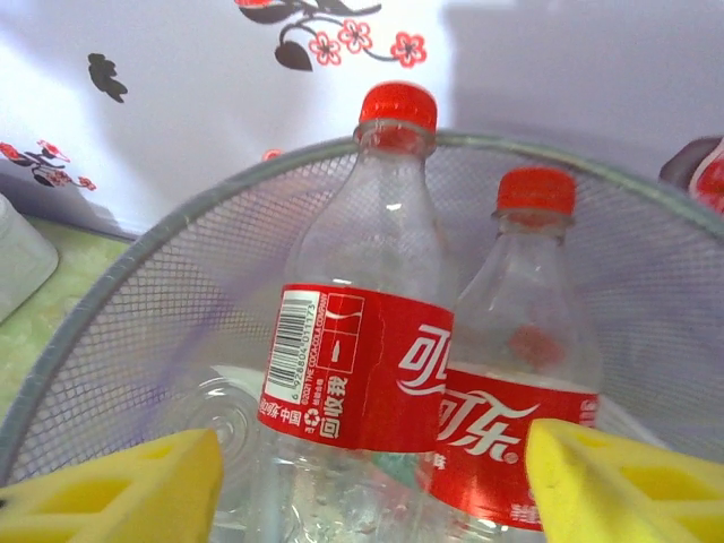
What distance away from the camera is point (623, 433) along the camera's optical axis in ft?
0.638

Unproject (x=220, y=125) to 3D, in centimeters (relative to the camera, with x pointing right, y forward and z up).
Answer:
(-11.6, 35.2, 11.8)

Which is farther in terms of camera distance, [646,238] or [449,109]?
[449,109]

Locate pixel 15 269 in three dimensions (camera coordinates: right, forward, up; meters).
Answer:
(-0.376, 0.468, 0.003)

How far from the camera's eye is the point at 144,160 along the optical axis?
0.421 m

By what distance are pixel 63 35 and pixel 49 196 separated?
0.910ft

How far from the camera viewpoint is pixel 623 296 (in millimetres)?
198

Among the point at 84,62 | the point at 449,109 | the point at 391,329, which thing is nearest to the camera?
the point at 391,329

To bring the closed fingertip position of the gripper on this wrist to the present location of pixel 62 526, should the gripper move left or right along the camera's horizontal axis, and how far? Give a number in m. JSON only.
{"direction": "left", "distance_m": 0.042}

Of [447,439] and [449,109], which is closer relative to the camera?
[447,439]

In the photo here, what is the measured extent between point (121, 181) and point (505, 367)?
1.498ft

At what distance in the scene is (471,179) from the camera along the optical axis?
20.4 cm

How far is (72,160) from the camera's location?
1.505 feet

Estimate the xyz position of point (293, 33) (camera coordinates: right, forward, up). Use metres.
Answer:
(-0.044, 0.270, 0.147)

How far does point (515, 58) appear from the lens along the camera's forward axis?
240 millimetres

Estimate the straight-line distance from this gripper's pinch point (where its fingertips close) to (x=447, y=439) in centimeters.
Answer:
6.5

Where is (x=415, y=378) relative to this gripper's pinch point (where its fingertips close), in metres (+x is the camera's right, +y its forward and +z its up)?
(0.013, 0.038, 0.005)

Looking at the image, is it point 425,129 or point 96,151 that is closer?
point 425,129

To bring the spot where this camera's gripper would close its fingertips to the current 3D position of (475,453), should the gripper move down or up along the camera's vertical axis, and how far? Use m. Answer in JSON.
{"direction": "down", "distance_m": 0.023}

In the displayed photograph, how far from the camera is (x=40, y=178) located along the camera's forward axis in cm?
51.0

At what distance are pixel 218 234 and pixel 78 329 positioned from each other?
6.4cm

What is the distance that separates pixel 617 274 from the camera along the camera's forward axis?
0.195 meters

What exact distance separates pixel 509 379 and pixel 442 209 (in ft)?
0.335

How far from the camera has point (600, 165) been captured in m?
0.176

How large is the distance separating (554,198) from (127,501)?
6.32 inches

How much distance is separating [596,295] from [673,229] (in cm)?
5.2

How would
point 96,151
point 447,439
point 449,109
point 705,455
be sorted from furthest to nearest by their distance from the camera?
point 96,151 > point 449,109 > point 705,455 > point 447,439
